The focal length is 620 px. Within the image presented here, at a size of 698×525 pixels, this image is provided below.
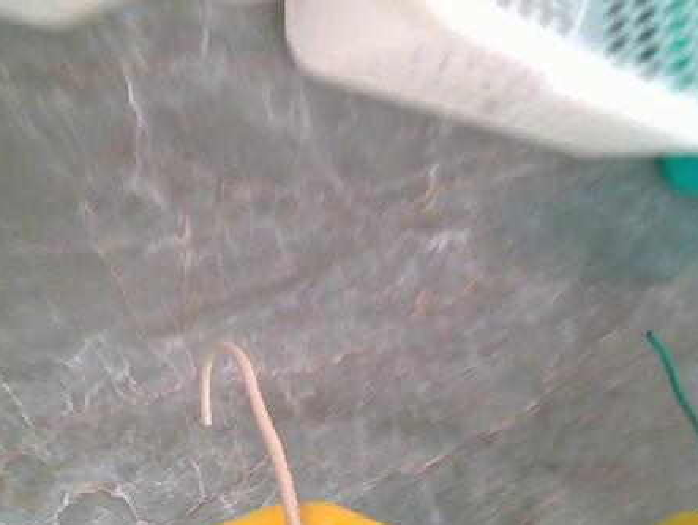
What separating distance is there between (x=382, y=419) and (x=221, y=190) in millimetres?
111

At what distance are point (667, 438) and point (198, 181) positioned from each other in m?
0.310

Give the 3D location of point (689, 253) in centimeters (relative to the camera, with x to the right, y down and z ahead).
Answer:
(21.4, -0.5, 41.2)

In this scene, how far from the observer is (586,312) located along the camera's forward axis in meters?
0.340

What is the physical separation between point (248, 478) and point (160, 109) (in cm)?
13.3

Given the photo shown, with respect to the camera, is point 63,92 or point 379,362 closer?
point 63,92

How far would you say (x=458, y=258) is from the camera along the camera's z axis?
0.952ft

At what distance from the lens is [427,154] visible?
0.288m

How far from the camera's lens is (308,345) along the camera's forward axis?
23.6 centimetres

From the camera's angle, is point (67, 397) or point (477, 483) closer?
point (67, 397)

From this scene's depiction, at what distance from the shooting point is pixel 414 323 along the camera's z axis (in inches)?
10.59

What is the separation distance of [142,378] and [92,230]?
5.1 centimetres

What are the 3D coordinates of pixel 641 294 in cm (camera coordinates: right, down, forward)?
(16.9, 1.9, 37.4)

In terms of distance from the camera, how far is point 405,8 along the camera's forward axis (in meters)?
0.165

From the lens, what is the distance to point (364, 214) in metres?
0.261

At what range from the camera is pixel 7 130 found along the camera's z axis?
0.184 metres

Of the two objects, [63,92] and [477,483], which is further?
[477,483]

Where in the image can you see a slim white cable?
(275, 448)
